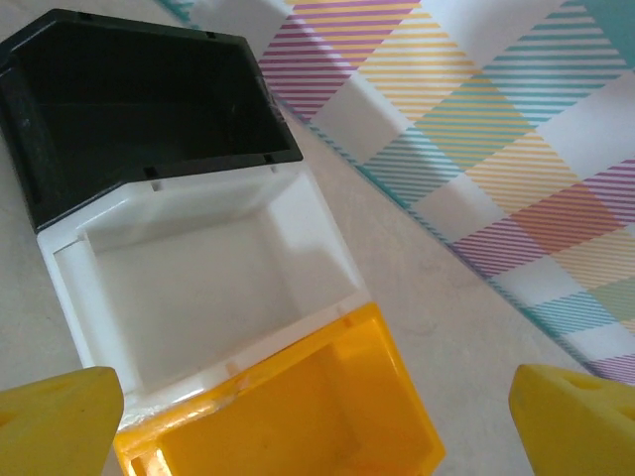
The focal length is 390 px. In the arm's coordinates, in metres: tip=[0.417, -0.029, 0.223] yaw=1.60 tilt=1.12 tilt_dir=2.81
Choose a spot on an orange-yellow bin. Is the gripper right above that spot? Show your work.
Orange-yellow bin: at (331, 406)
Going straight down, the gripper lands at: (139, 432)
Error right in the picture: about 0.161 m
Error up in the picture: about 0.031 m
Picture right, in the arm's axes = (cos(yaw), sin(yaw)) = (cos(1.60), sin(1.60)) = (-0.029, 1.000)
Picture up, in the arm's axes = (-sin(yaw), cos(yaw)) = (-1.000, -0.029)
Move = error right * picture right + error up * picture up = 0.161 * (-0.029, 1.000) + 0.031 * (-1.000, -0.029) = (-0.036, 0.160) m
New position = tip + move = (0.417, -0.029) + (-0.036, 0.160) = (0.381, 0.131) m
Length of the move = sqrt((-0.036)^2 + 0.160^2) = 0.164 m
Lined up (within 0.02 m)? 0.164 >= 0.02, so no
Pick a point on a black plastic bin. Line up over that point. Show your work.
Black plastic bin: at (113, 101)
Going straight down, the gripper lands at: (139, 432)
Error right in the picture: about -0.064 m
Error up in the picture: about 0.241 m
Picture right, in the arm's axes = (cos(yaw), sin(yaw)) = (cos(1.60), sin(1.60)) = (-0.029, 1.000)
Picture up, in the arm's axes = (-sin(yaw), cos(yaw)) = (-1.000, -0.029)
Move = error right * picture right + error up * picture up = -0.064 * (-0.029, 1.000) + 0.241 * (-1.000, -0.029) = (-0.239, -0.071) m
New position = tip + move = (0.417, -0.029) + (-0.239, -0.071) = (0.178, -0.100) m
Length of the move = sqrt((-0.239)^2 + (-0.071)^2) = 0.249 m
Already lined up (within 0.02 m)? 0.249 >= 0.02, so no
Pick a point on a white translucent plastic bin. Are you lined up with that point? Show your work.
White translucent plastic bin: at (190, 277)
Going straight down, the gripper lands at: (139, 432)
Error right in the picture: about 0.027 m
Error up in the picture: about 0.113 m
Picture right, in the arm's axes = (cos(yaw), sin(yaw)) = (cos(1.60), sin(1.60)) = (-0.029, 1.000)
Picture up, in the arm's axes = (-sin(yaw), cos(yaw)) = (-1.000, -0.029)
Move = error right * picture right + error up * picture up = 0.027 * (-0.029, 1.000) + 0.113 * (-1.000, -0.029) = (-0.114, 0.024) m
New position = tip + move = (0.417, -0.029) + (-0.114, 0.024) = (0.303, -0.005) m
Length of the move = sqrt((-0.114)^2 + 0.024^2) = 0.116 m
Lined up (within 0.02 m)? 0.116 >= 0.02, so no
